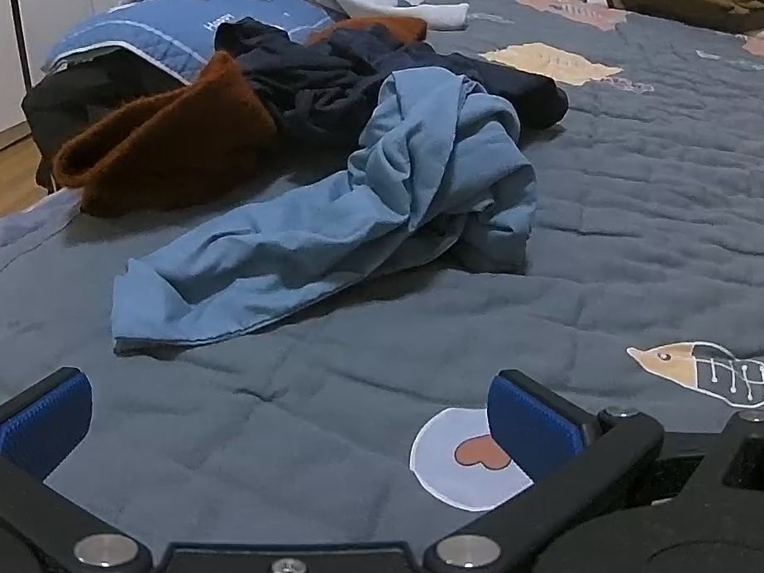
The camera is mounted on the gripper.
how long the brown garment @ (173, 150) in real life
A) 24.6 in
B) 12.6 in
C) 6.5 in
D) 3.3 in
C) 6.5 in
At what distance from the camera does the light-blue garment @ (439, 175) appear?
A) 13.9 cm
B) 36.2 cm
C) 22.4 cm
B) 36.2 cm
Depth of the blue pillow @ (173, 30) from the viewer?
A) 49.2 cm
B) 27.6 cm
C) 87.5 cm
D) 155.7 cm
C) 87.5 cm
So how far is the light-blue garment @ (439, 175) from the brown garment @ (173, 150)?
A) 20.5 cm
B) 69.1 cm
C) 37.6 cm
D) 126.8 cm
A) 20.5 cm
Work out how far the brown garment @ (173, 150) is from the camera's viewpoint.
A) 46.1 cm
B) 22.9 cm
A) 46.1 cm
